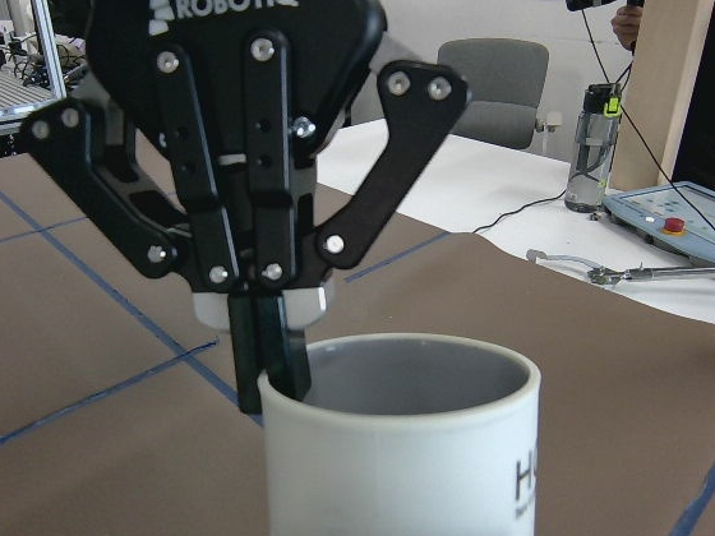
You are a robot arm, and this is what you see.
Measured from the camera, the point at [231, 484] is 42.4 cm away.
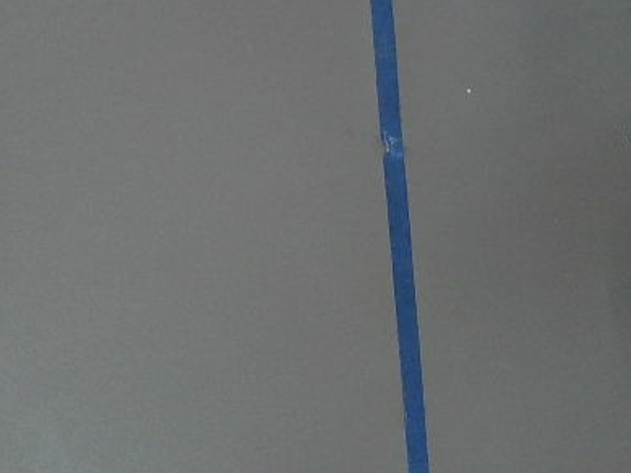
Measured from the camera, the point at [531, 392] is 37.5 cm away.
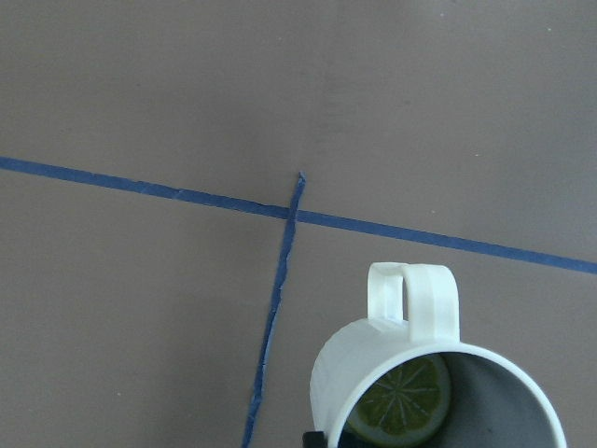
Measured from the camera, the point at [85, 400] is 36.6 cm away.
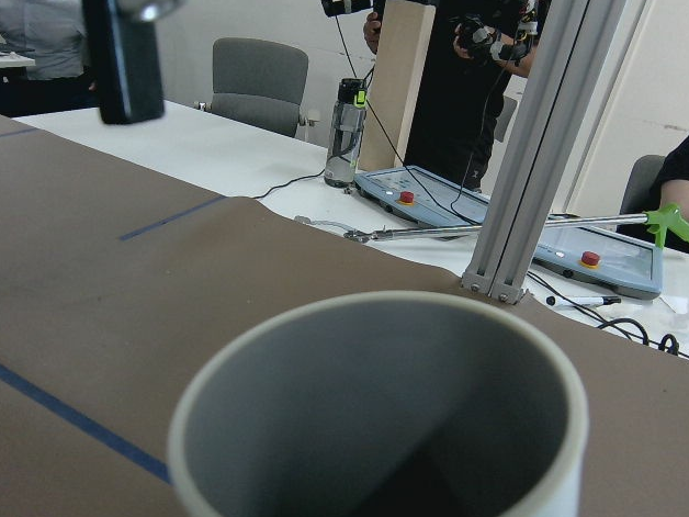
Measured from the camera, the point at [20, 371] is 38.7 cm away.
